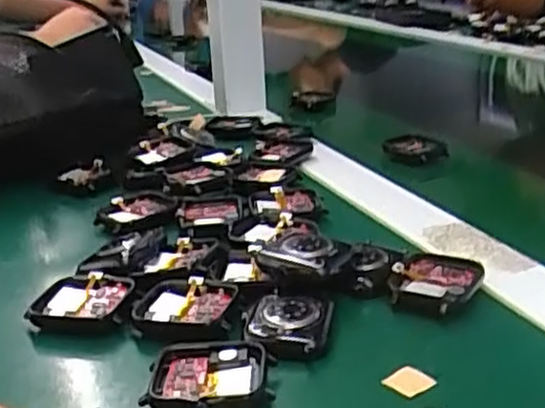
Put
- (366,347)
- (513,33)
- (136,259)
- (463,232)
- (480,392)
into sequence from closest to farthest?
(480,392) < (366,347) < (136,259) < (463,232) < (513,33)

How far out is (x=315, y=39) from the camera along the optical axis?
1918mm

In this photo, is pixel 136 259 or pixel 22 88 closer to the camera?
pixel 136 259

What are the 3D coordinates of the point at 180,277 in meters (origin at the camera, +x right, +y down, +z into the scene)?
(-0.043, 0.035, 0.345)

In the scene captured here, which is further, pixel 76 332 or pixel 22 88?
pixel 22 88

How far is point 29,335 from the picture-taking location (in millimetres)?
344

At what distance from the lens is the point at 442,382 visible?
0.908 feet

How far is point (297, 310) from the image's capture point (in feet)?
1.037

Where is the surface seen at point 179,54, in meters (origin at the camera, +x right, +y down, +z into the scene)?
(-0.146, -0.236, 1.157)

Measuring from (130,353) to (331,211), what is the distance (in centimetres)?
16.2

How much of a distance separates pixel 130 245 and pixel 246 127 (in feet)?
0.881

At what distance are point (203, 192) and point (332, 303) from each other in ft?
0.502

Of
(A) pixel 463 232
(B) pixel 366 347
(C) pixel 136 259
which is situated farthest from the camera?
(A) pixel 463 232

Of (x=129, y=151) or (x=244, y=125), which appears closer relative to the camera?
(x=129, y=151)

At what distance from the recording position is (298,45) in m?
1.930

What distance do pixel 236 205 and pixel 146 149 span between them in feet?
0.372

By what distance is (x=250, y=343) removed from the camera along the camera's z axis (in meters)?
0.291

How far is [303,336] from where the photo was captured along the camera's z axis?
0.298m

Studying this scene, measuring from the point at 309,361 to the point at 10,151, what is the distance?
0.293m

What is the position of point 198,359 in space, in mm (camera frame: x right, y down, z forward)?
(-29, 61, 286)

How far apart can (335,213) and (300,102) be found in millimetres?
290

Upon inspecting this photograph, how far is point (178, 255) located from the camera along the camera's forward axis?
1.235 ft

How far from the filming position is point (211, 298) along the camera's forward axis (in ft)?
1.095
